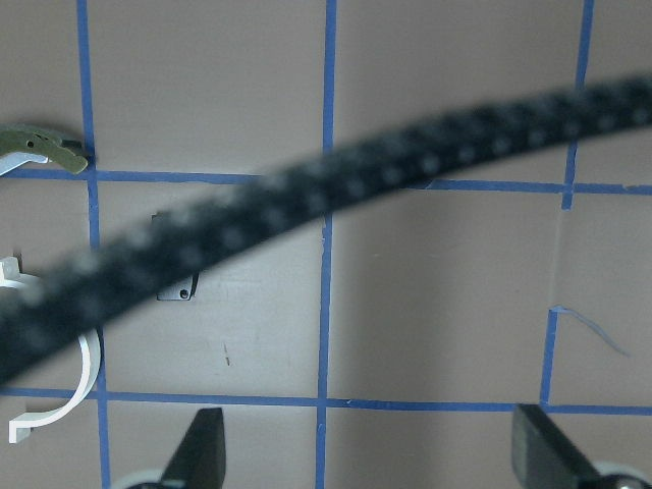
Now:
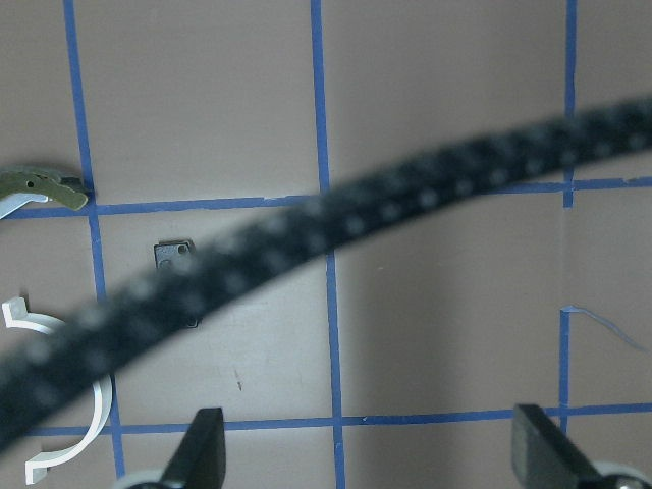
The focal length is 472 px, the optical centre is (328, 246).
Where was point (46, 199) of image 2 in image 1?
[45, 160]
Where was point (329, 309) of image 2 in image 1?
[322, 292]
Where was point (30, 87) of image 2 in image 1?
[35, 45]
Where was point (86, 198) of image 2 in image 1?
[86, 162]
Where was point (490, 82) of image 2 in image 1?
[500, 77]
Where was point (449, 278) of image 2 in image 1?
[443, 270]
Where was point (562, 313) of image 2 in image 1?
[551, 312]
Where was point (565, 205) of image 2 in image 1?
[564, 206]
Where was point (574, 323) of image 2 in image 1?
[561, 323]
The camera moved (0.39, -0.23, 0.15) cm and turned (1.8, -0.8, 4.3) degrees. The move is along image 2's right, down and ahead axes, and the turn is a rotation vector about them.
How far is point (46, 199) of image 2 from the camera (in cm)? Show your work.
Match in image 1: (45, 160)
Lens distortion: small
Without the rotation = (45, 160) rotated by (-1.8, 0.8, -4.3) degrees = (50, 197)
Disparity in x = 50 − 46 = 4 px, too small to triangulate
Depth ≈ 47.0 cm
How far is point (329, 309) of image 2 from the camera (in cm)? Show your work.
Match in image 1: (322, 292)
Lens distortion: small
Without the rotation = (322, 292) rotated by (-1.8, 0.8, -4.3) degrees = (333, 307)
Disparity in x = 333 − 329 = 4 px, too small to triangulate
Depth ≈ 49.3 cm
